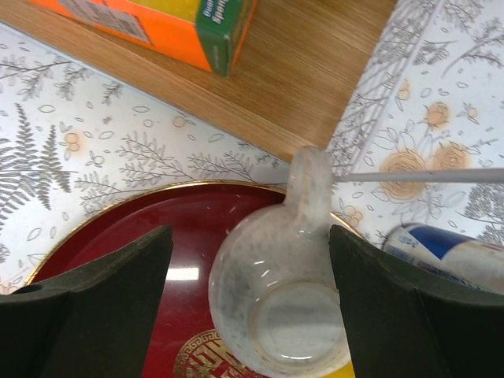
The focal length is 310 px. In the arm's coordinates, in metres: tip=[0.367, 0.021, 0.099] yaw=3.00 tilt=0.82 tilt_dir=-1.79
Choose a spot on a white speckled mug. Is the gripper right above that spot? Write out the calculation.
White speckled mug: pixel (276, 302)
Spot straight below the gripper: (248, 228)
Error right in the image ≈ 0.012 m
Error up in the image ≈ -0.032 m
Image right, in the arm's axes = (cos(yaw), sin(yaw)) = (cos(3.00), sin(3.00)) = (-0.990, 0.141)
Image up, in the arm's axes = (-sin(yaw), cos(yaw)) = (-0.141, -0.990)
Move = error right × image right + error up × image up = 0.012 × (-0.990, 0.141) + (-0.032) × (-0.141, -0.990) = (-0.007, 0.033) m
Goal = tip + move = (0.367, 0.021) + (-0.007, 0.033) = (0.360, 0.054) m
Length of the move = √((-0.007)² + 0.033²) = 0.034 m
Lined up (within 0.02 m)? 0.034 ≥ 0.02, so no
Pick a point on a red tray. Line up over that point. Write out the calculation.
Red tray: pixel (119, 237)
Spot straight below the gripper: (248, 228)
Error right in the image ≈ -0.090 m
Error up in the image ≈ -0.018 m
Image right, in the arm's axes = (cos(yaw), sin(yaw)) = (cos(3.00), sin(3.00)) = (-0.990, 0.141)
Image up, in the arm's axes = (-sin(yaw), cos(yaw)) = (-0.141, -0.990)
Move = error right × image right + error up × image up = -0.090 × (-0.990, 0.141) + (-0.018) × (-0.141, -0.990) = (0.092, 0.005) m
Goal = tip + move = (0.367, 0.021) + (0.092, 0.005) = (0.459, 0.026) m
Length of the move = √(0.092² + 0.005²) = 0.092 m
Already lined up (within 0.02 m)? 0.092 ≥ 0.02, so no
